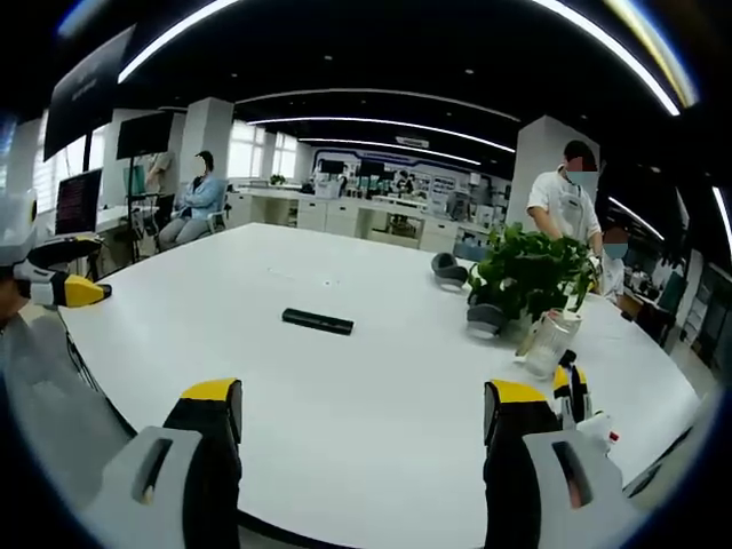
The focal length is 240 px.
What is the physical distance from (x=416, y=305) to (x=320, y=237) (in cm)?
68.9

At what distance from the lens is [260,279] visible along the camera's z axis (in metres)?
0.644

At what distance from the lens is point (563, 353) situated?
1.091 feet

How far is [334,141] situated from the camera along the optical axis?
15.079ft

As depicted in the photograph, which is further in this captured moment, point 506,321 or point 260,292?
point 260,292

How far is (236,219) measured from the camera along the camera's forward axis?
2.734 metres

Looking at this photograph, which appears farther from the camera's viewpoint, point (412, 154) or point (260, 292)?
point (412, 154)

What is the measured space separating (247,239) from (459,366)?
968 millimetres

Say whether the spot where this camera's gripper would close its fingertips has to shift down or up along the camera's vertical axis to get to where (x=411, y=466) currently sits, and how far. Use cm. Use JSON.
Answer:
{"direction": "down", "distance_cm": 18.2}

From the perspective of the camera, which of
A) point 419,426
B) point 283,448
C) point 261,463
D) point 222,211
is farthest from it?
point 222,211

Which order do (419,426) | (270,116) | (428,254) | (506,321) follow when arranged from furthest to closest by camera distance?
(270,116)
(428,254)
(506,321)
(419,426)

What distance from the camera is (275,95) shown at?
274.9 cm

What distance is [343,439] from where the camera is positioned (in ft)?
0.846

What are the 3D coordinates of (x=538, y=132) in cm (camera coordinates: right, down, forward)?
(180.2, -148.6, 167.7)

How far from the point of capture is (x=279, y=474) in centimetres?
19.3

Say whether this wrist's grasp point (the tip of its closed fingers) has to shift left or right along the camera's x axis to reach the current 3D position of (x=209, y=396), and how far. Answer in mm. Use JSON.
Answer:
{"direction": "left", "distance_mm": 75}

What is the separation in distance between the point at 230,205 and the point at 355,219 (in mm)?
1665

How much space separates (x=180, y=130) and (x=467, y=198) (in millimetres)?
4551

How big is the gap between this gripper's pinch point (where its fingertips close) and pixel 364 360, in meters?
0.301

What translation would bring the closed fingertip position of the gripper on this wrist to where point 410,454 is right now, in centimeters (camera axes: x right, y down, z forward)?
(4.7, 17.5, 11.6)

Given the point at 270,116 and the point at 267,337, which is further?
the point at 270,116

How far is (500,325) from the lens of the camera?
48.7 cm

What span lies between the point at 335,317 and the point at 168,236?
2.004m

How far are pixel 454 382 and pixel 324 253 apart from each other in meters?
0.698

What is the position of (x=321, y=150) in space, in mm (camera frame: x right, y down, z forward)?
(-940, -2783, 4814)

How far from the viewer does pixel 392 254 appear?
1052 mm

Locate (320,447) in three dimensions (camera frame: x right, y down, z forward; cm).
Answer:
(-5.4, 21.4, 24.0)
